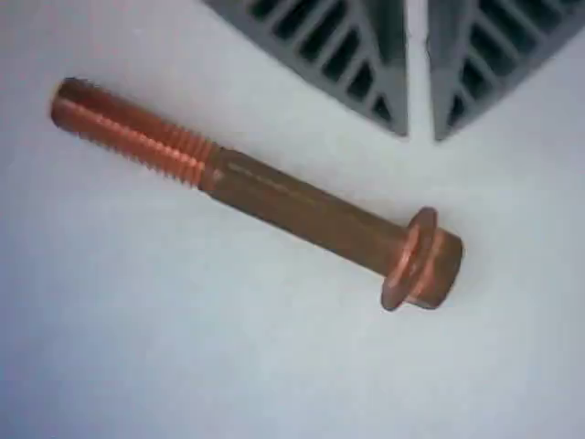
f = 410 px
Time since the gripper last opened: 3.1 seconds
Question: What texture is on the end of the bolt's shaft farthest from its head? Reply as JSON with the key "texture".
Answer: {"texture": "screw threads"}

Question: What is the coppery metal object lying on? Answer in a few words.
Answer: A plain, pale surface

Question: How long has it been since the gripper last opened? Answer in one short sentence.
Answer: It has been 3.1 seconds since the gripper last opened.

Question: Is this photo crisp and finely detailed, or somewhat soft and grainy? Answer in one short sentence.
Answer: The photo is somewhat soft and grainy.

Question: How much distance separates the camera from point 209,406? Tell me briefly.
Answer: 15.2 centimetres from the camera.

